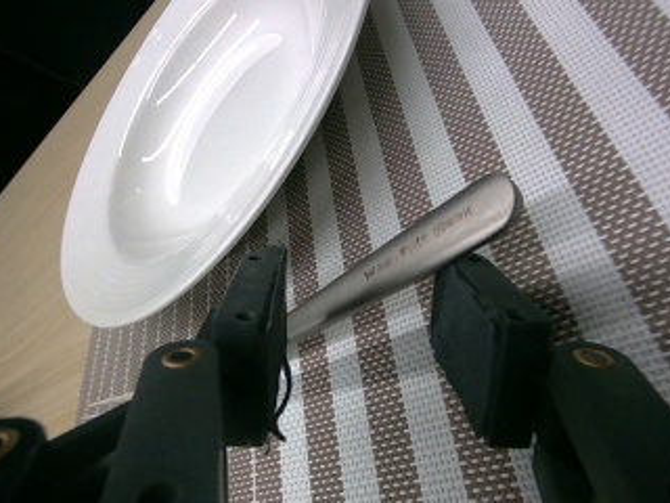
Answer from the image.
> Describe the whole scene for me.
A black two-jawed gripper is positioned around a metal utensil handle that lies over a striped woven placemat. A shiny white dish sits nearby, and part of a light wood-coloured surface shows at the left.
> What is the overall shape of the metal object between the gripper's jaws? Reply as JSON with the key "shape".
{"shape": "long and thin with a rounded end"}
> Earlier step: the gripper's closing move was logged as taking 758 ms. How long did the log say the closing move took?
The closing move was logged as taking 758 ms.
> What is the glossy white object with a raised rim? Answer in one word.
Plate
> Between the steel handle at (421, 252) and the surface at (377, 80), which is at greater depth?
The surface at (377, 80).
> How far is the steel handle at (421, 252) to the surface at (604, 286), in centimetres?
4.4 cm.
